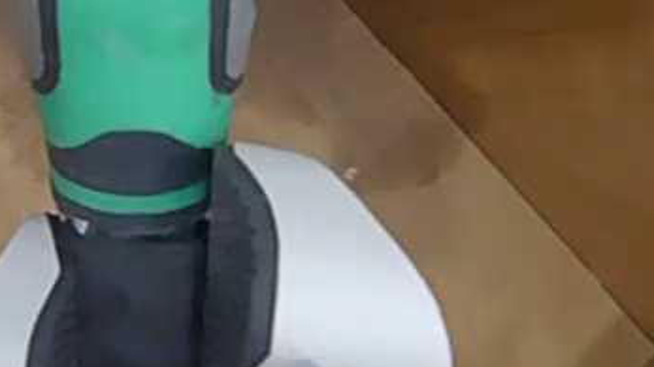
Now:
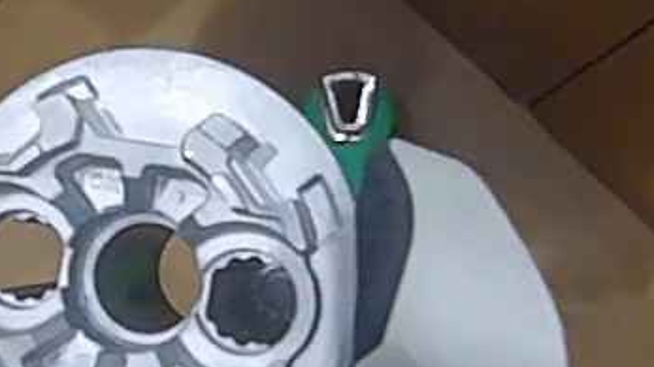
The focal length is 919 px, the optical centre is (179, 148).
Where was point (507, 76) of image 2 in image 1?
out of view
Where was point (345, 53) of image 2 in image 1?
out of view
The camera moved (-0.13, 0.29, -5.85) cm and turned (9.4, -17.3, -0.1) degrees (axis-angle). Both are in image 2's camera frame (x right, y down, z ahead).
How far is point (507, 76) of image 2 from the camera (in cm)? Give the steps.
In image 1: out of view, so can't triangulate
Depth by eye ≈ 26.1 cm
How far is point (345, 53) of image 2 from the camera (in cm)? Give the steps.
In image 1: out of view, so can't triangulate
Depth by eye ≈ 28.6 cm
